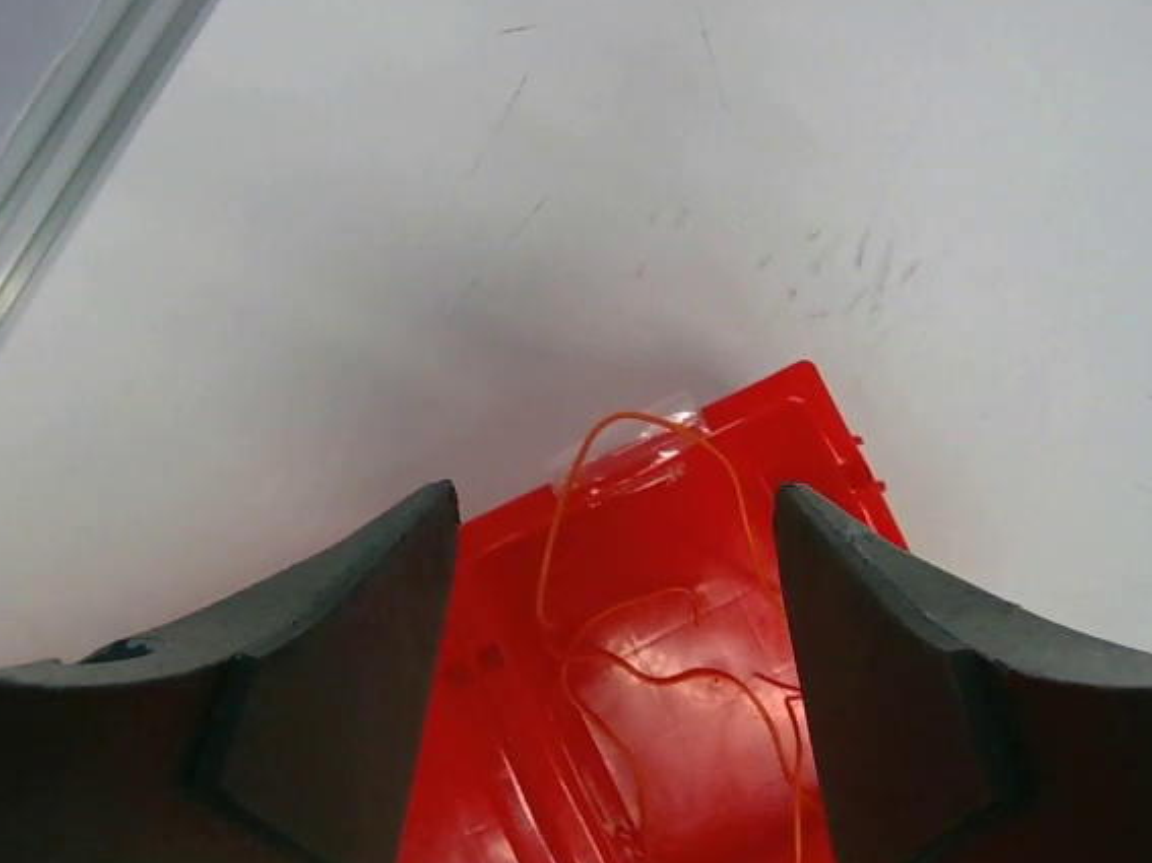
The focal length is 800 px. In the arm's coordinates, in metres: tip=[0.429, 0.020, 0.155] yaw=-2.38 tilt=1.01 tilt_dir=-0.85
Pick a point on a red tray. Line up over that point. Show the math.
Red tray: pixel (525, 792)
Going straight down, the gripper lands at: (601, 501)
Offset right in the picture ≈ -0.019 m
Offset up in the picture ≈ -0.075 m
Picture right, in the arm's axes = (cos(yaw), sin(yaw)) = (cos(-2.38), sin(-2.38)) = (-0.724, -0.690)
Picture up, in the arm's axes = (-sin(yaw), cos(yaw)) = (0.690, -0.724)
Move = offset right × picture right + offset up × picture up = -0.019 × (-0.724, -0.690) + (-0.075) × (0.690, -0.724) = (-0.038, 0.067) m
Goal = tip + move = (0.429, 0.020) + (-0.038, 0.067) = (0.391, 0.087) m
Distance to move = √((-0.038)² + 0.067²) = 0.077 m
Lined up before moving (within 0.02 m)? 0.077 ≥ 0.02, so no
